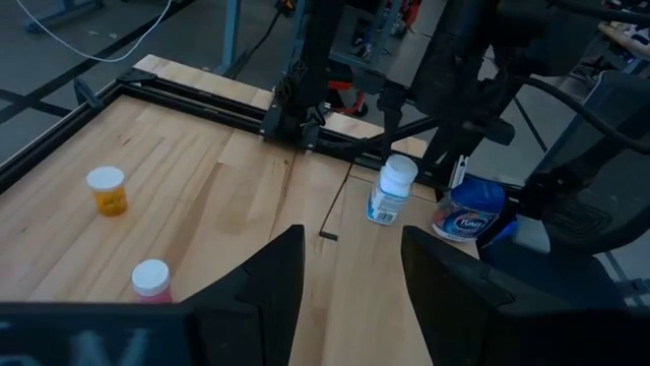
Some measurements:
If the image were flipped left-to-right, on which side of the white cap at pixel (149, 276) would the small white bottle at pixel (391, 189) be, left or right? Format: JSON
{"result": "left"}
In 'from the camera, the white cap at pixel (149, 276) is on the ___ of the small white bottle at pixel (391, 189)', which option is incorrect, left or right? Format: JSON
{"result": "right"}
